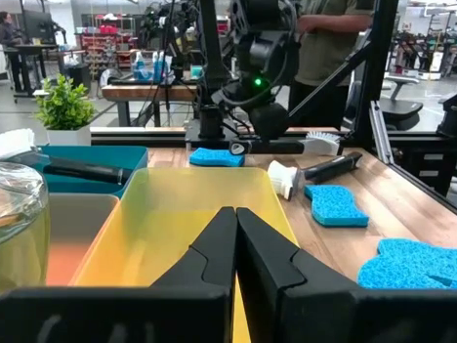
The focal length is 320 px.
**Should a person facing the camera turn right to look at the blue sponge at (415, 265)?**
No

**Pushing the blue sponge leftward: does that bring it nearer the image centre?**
Yes

